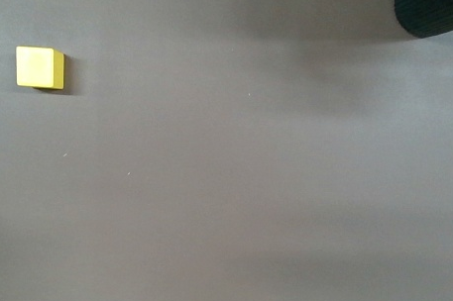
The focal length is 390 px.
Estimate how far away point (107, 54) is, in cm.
54.4
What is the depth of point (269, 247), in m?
0.59
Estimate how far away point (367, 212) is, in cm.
57.5
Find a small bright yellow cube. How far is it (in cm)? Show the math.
Pixel: (40, 64)
Endpoints: (17, 67), (63, 67)
Size in pixels = 63 - 17 = 46 px
Real size ≈ 6.1 cm
Distance = focal length · real size / size in pixels = 390 · 6.1 / 46 = 51.7 cm
